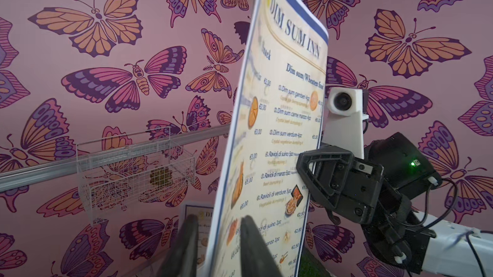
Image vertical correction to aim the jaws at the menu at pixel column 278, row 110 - up
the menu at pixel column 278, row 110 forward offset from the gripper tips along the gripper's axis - 83 mm
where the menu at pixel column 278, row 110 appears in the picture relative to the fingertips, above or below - above
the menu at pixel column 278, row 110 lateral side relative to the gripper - right
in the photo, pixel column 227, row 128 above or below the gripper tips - above
